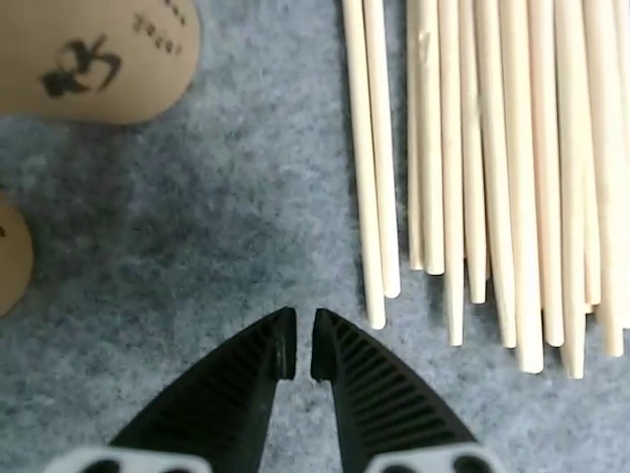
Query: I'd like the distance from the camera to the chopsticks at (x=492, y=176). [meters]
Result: 0.124 m
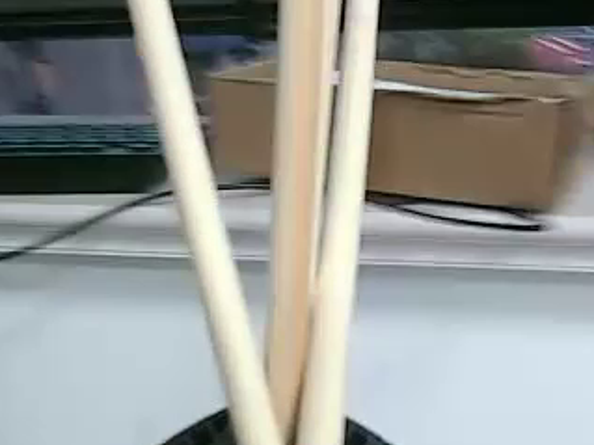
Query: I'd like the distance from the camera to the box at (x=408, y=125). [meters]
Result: 0.382 m
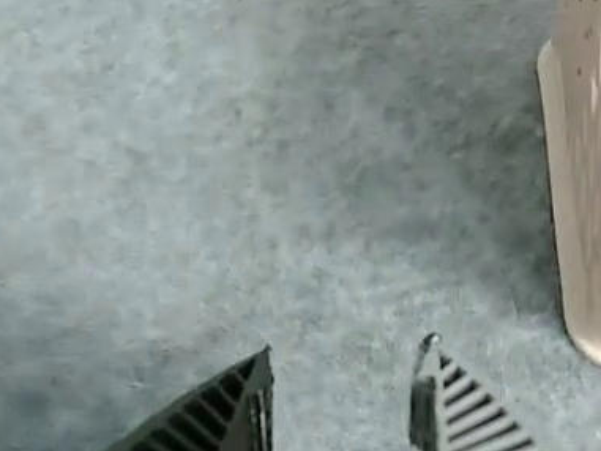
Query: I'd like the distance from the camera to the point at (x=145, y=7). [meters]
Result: 0.350 m
